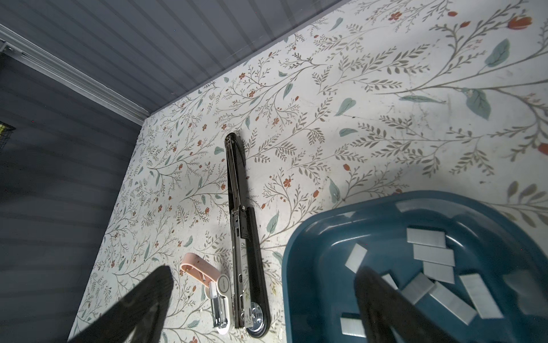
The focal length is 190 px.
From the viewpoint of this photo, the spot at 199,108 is 20.5 inches away.
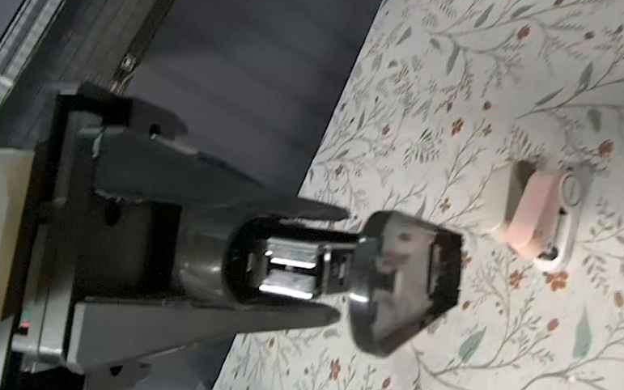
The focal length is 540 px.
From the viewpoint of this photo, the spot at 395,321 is 5.8 inches away.
